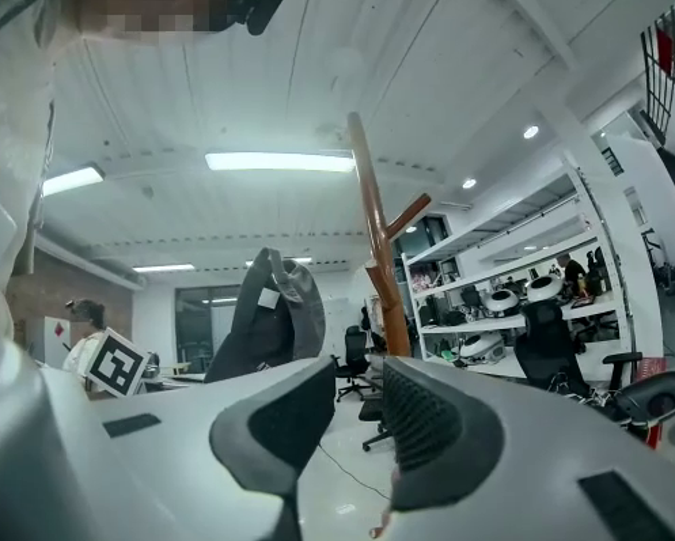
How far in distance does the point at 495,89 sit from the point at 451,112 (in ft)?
1.555

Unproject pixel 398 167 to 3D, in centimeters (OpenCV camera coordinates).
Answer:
(69.6, -118.1, 211.9)

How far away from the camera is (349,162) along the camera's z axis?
1.554m

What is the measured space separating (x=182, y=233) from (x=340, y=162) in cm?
287.6

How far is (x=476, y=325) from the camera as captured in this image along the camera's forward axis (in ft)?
5.151

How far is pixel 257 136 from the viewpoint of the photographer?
5.044 ft

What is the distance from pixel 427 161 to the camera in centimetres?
210.9

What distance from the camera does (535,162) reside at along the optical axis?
3081 millimetres

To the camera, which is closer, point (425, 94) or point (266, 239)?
point (425, 94)

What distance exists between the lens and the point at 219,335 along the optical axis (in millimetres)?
4764

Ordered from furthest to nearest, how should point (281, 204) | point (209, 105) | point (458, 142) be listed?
point (281, 204) > point (458, 142) > point (209, 105)

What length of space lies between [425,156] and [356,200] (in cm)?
112.8

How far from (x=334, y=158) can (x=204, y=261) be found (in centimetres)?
404.1

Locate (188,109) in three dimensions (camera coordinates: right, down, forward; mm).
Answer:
(-1182, -1206, 1124)

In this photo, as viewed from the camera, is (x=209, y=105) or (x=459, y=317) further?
(x=459, y=317)

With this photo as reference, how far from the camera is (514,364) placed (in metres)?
1.288

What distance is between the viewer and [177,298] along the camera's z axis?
4.706 m

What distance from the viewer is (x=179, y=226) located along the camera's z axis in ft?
8.780

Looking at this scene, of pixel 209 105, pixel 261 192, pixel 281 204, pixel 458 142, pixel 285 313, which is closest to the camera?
pixel 285 313

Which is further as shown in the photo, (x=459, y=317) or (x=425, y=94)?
(x=459, y=317)

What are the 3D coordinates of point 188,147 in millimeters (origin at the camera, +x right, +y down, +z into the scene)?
(-1384, -1086, 1464)

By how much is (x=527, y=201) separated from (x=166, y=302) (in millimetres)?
6836

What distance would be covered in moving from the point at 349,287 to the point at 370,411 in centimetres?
407.2
